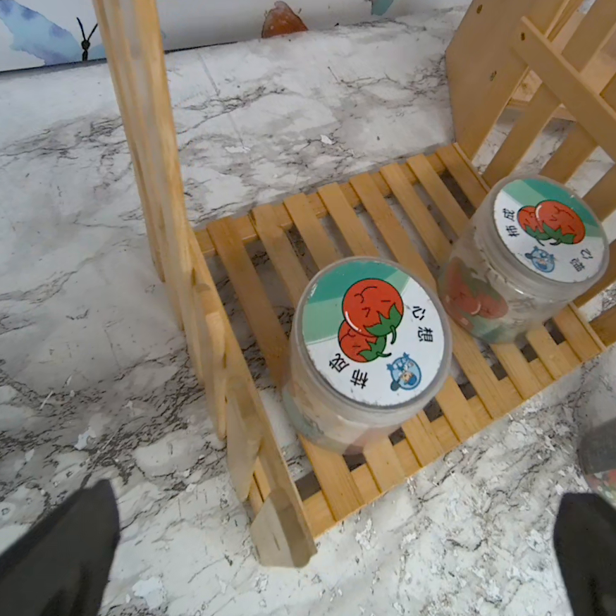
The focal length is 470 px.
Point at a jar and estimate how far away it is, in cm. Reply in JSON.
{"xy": [372, 328], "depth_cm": 24.2}
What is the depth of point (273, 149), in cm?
43.0
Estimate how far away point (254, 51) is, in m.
0.491
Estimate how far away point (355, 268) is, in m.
0.259
